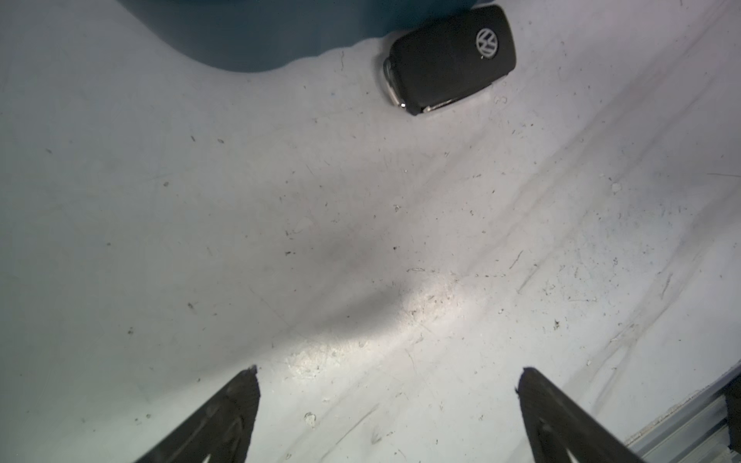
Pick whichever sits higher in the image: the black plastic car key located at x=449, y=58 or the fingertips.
the black plastic car key located at x=449, y=58
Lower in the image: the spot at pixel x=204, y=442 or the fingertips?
the spot at pixel x=204, y=442
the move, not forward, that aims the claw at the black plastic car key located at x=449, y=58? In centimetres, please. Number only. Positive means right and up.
(3.3, 10.0)
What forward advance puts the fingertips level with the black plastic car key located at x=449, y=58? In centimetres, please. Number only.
7.5
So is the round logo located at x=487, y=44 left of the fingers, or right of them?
right
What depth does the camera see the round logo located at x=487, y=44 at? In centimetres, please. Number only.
12.2
